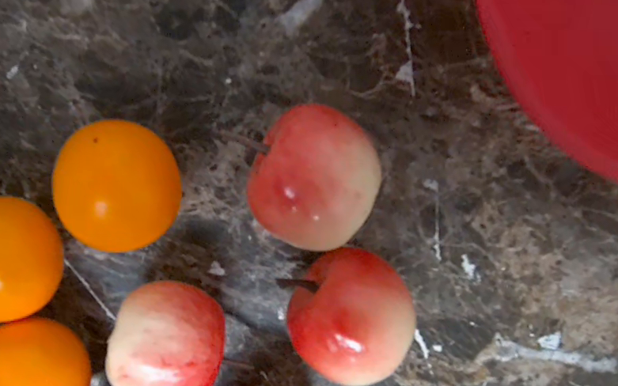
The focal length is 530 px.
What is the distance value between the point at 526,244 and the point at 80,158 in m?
0.134

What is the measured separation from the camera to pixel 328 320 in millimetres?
138

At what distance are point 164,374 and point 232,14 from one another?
3.75 inches

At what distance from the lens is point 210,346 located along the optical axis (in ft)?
0.451

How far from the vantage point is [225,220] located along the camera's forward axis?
16.3 centimetres

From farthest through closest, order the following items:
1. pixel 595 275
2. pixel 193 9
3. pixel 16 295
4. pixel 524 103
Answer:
1. pixel 595 275
2. pixel 193 9
3. pixel 16 295
4. pixel 524 103

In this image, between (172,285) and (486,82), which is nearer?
(172,285)

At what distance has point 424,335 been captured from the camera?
174 mm

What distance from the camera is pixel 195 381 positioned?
0.135 meters

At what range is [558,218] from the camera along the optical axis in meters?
0.173

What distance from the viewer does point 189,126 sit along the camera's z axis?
0.159 meters

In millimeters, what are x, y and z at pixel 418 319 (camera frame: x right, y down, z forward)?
(35, 39, 173)

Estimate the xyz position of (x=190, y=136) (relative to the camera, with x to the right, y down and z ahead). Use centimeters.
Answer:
(-3.6, -1.5, 15.9)

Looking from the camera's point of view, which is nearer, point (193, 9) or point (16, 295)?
point (16, 295)

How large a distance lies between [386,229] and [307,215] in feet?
0.145

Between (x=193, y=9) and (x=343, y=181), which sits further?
(x=193, y=9)

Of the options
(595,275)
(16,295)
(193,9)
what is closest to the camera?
(16,295)

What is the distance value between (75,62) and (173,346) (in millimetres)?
82

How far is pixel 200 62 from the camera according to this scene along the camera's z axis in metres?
0.157

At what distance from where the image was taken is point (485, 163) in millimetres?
169

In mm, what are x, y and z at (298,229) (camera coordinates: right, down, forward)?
(-3, 9, 135)

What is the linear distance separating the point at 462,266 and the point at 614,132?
63mm

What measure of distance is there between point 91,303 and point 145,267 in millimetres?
21
